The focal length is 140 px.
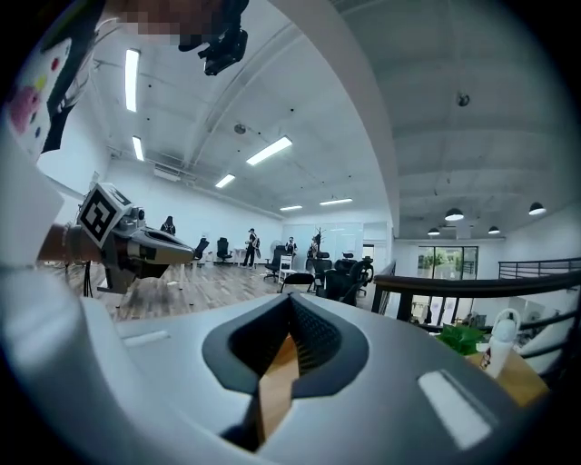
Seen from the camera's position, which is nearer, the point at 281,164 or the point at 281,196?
the point at 281,164

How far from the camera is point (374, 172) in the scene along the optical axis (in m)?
3.874

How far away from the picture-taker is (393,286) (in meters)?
0.577

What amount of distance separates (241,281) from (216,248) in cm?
250.6

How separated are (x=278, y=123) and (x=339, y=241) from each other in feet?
15.294

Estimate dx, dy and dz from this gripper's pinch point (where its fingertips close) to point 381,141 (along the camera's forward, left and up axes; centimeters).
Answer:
(96.2, -89.9, 89.6)

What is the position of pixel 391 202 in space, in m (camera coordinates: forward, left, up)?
(2.372, -2.028, 0.506)

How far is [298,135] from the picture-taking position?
2.970 metres

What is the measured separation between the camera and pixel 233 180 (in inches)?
213.63

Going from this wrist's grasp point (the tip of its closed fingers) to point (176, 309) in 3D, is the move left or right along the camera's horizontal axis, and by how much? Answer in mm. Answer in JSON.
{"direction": "left", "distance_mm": 1657}

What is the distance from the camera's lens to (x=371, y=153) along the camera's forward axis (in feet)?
10.331

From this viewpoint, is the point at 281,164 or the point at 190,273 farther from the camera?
the point at 281,164

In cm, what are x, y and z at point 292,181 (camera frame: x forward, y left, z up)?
(532.1, -8.4, 184.2)

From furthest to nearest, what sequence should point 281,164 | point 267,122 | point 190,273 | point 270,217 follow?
point 270,217 → point 281,164 → point 190,273 → point 267,122

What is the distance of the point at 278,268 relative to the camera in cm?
432.6

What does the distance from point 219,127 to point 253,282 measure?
13.702ft

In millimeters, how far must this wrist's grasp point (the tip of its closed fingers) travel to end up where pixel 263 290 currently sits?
3509

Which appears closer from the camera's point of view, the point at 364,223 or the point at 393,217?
the point at 393,217

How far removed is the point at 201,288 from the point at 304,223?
5014 millimetres

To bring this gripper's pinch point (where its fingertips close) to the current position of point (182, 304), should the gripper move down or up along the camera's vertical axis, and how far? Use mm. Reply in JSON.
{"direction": "down", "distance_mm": 1167}

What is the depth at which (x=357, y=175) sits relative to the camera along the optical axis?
14.038ft

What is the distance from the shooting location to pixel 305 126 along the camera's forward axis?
104.88 inches

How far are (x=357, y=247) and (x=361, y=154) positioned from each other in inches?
131.76

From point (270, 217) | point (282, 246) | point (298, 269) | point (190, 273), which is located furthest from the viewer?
point (270, 217)

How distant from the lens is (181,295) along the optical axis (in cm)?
193.1

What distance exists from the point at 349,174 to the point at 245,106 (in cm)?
371.6

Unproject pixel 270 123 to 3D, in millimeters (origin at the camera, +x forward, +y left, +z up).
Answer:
(2619, 439, 2326)
